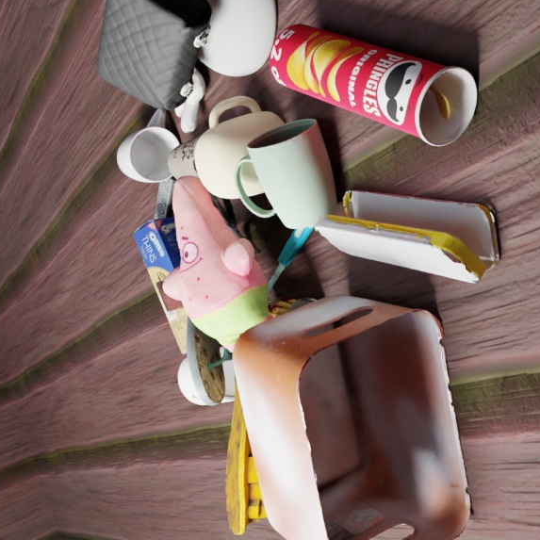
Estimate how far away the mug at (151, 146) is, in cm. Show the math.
Endpoints: (158, 110), (158, 183)
True size ≈ 10.9 cm
Size in pixels = 183 − 110 = 73 px
Focal length ≈ 860 px
Distance = focal length × true size ÷ size in pixels = 860 × 10.9 ÷ 73 = 128.4 cm
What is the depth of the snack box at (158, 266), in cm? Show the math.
Endpoints: (160, 219), (183, 354)
True size ≈ 21.0 cm
Size in pixels = √((183 − 160)² + (354 − 219)²) = 137 px
Distance = focal length × true size ÷ size in pixels = 860 × 21.0 ÷ 137 = 131.8 cm
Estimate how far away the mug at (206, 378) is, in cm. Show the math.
Endpoints: (177, 380), (235, 380)
True size ≈ 8.7 cm
Size in pixels = 235 − 177 = 58 px
Distance = focal length × true size ÷ size in pixels = 860 × 8.7 ÷ 58 = 129.0 cm
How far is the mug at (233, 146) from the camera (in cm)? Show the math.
Endpoints: (249, 97), (219, 198)
True size ≈ 12.6 cm
Size in pixels = √((249 − 219)² + (198 − 97)²) = 105 px
Distance = focal length × true size ÷ size in pixels = 860 × 12.6 ÷ 105 = 103.2 cm
